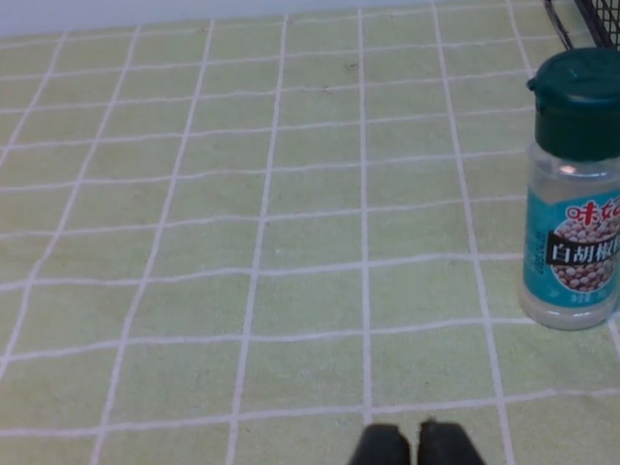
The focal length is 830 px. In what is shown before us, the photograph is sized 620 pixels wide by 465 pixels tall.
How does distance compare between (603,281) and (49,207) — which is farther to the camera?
(49,207)

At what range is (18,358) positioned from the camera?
0.338 metres

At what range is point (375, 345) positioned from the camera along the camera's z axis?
1.045 feet

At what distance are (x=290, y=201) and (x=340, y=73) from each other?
0.124 metres

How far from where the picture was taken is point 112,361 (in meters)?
0.330

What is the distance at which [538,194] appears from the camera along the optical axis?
0.933 ft

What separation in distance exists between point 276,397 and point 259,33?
1.000 ft

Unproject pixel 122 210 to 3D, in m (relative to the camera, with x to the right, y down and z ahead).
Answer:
(-0.089, -0.010, 0.411)

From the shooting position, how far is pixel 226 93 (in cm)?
49.1

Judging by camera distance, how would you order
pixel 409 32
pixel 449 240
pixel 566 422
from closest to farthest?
pixel 566 422
pixel 449 240
pixel 409 32

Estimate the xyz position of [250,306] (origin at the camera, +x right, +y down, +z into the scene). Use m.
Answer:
(-0.024, 0.031, 0.345)

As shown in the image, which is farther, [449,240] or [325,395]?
[449,240]

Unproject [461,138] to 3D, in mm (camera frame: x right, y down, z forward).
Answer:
(78, -48, 425)

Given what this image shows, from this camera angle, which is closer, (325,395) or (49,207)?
(325,395)

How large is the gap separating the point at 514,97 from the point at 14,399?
29.2 centimetres

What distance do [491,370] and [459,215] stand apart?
0.095 m

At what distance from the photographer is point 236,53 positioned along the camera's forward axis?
20.68 inches

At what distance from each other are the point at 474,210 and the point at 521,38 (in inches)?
6.81

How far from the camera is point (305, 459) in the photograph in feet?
0.923

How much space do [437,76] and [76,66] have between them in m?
0.223

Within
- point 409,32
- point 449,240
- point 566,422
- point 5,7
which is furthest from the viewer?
point 5,7

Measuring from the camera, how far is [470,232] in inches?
14.33

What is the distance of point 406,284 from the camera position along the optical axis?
0.343 m
